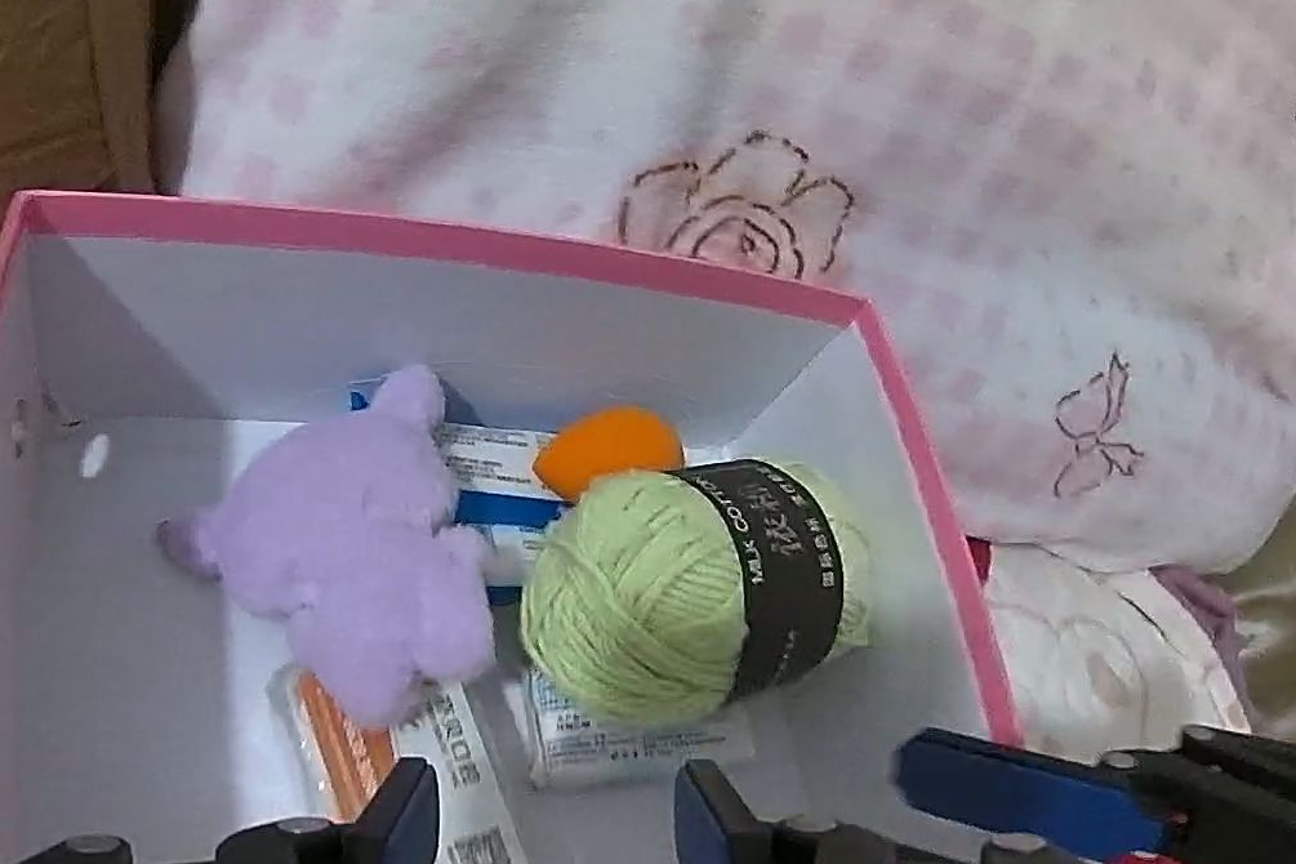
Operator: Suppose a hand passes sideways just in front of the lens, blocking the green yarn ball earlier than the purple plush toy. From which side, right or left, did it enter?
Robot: right
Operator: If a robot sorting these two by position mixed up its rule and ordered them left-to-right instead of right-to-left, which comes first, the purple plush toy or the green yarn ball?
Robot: the purple plush toy
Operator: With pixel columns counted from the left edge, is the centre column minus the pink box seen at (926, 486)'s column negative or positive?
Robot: negative
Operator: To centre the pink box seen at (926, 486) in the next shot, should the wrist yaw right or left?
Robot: right
